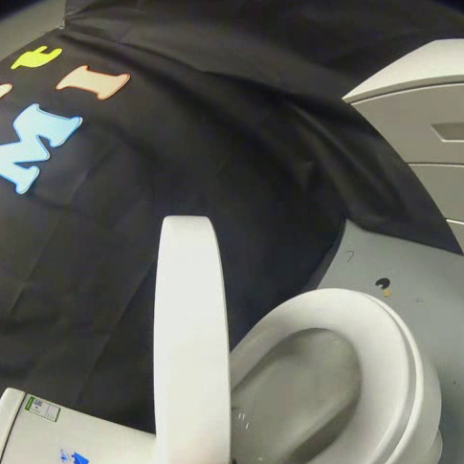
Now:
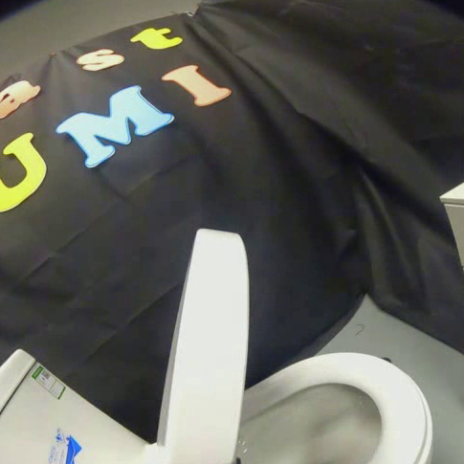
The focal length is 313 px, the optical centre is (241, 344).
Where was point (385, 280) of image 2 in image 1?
[358, 200]
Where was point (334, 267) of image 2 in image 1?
[303, 206]
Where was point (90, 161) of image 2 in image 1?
[20, 187]
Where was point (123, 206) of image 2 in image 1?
[69, 215]
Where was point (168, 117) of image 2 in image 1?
[77, 120]
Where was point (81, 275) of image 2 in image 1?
[58, 292]
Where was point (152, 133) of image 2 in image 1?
[67, 140]
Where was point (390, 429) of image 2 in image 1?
[374, 376]
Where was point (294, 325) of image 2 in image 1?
[283, 269]
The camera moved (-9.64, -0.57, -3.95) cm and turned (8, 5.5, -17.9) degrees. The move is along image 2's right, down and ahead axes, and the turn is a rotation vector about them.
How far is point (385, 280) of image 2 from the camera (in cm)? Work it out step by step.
Match in image 1: (358, 200)
Lens distortion: too large to triangulate
Estimated depth ~ 111.9 cm
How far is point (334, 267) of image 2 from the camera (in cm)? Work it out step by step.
Match in image 1: (303, 206)
Lens distortion: too large to triangulate
Estimated depth ~ 119.1 cm
